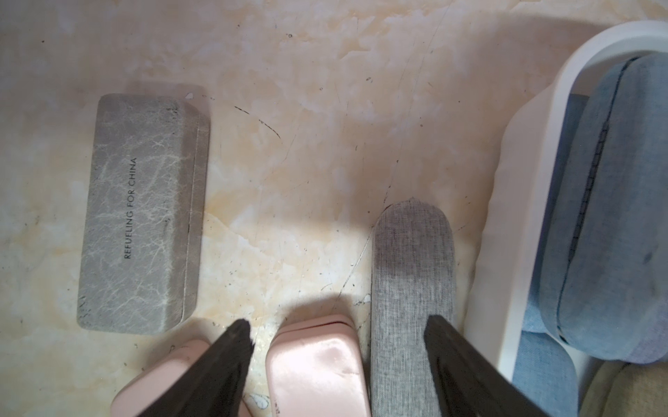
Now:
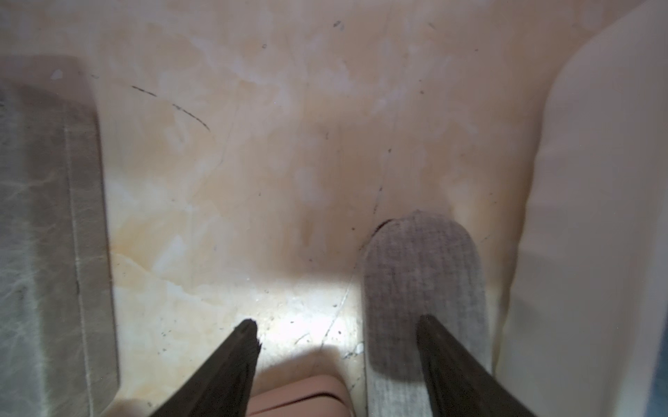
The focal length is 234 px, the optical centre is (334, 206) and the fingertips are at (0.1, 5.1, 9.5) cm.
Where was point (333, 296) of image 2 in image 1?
[351, 258]
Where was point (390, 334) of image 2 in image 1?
[389, 287]
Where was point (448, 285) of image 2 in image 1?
[428, 243]
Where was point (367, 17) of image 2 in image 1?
[388, 76]
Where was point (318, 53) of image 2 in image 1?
[354, 96]
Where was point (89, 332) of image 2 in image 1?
[189, 260]
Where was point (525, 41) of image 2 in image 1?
[492, 98]
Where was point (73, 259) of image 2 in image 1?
[189, 209]
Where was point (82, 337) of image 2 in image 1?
[186, 262]
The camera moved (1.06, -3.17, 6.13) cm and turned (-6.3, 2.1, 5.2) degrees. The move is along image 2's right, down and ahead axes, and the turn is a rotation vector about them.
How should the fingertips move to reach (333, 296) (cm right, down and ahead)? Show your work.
In image 1: (351, 258)
Lens distortion: small
Corrected for the turn = (351, 258) rotated by (6.3, -2.1, -5.2) degrees = (346, 230)
Shift in y = 230 − 296 = -66 px
Pixels from centre = 230 − 206 = 24 px
Depth = (focal length × move down − pixels from centre × move ahead) ÷ shift = (234 × (-3.17) − 24 × 6.13) ÷ (-66) = (-741.78 − 147.12) ÷ (-66) = -888.9 ÷ (-66) = 13.5 cm
Right of the camera ≈ 0.0 cm
Down from the camera ≈ 4.9 cm
Offset = (right, down, depth) − fingertips = (0.0, 4.9, 13.5) − (0.1, 5.1, 9.5) = (-0.1, -0.2, 4.0) cm
Is that point where the fingertips would close? no
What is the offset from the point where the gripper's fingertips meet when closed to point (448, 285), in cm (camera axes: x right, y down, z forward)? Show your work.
In image 1: (428, 243)
Lens distortion: small
Corrected for the turn = (428, 243) rotated by (6.3, -2.1, -5.2) degrees = (419, 209)
Shift in y = 209 − 285 = -76 px
Pixels from centre = 209 − 206 = 3 px
Depth = (focal length × move down − pixels from centre × move ahead) ÷ shift = (234 × (-3.17) − 3 × 6.13) ÷ (-76) = (-741.78 − 18.39) ÷ (-76) = -760.17 ÷ (-76) = 10.0 cm
Right of the camera ≈ 4.9 cm
Down from the camera ≈ 3.2 cm
Offset = (right, down, depth) − fingertips = (4.9, 3.2, 10.0) − (0.1, 5.1, 9.5) = (4.8, -1.9, 0.5) cm
Is that point where the fingertips would close? maybe
